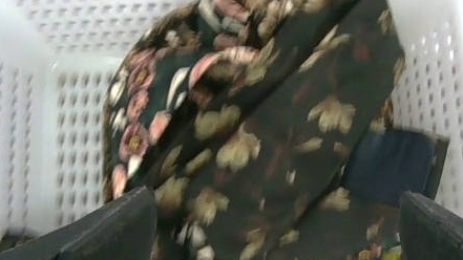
Operator: Distance the end effector must still advance to draw even with the white basket @ (25, 18) in mm? Reply in plain English.
Robot: The remaining forward travel before the fingers are even with the white basket @ (25, 18) is 183 mm.
Operator: The white basket @ (25, 18) — left of the gripper or not?
Robot: Yes.
